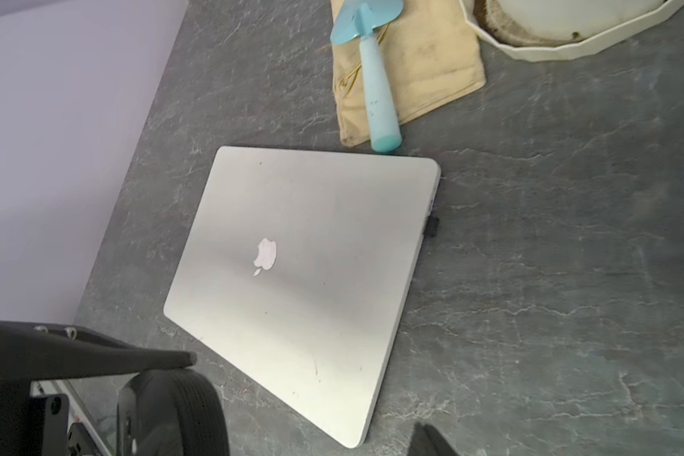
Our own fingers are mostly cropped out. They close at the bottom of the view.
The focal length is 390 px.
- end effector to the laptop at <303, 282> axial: 9.3 inches
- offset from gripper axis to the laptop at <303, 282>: 0.4 inches to the right / 4.4 inches down
